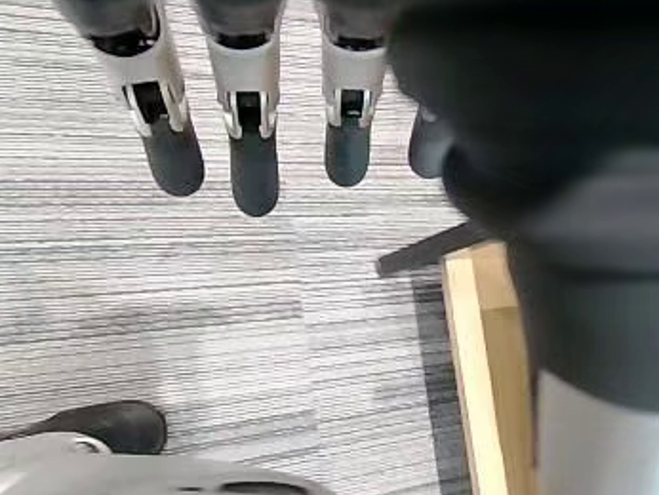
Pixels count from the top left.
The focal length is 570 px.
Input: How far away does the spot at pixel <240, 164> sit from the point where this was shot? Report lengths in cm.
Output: 16.7
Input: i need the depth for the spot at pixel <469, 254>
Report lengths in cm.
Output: 58.8
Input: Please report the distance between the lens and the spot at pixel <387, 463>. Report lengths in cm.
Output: 63.5
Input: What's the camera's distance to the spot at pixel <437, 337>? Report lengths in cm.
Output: 69.0
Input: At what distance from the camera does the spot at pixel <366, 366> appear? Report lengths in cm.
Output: 64.6
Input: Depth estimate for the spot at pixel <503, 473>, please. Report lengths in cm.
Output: 55.7
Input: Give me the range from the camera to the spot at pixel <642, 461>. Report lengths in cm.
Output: 6.5
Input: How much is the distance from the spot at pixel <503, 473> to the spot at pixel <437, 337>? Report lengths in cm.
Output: 17.8
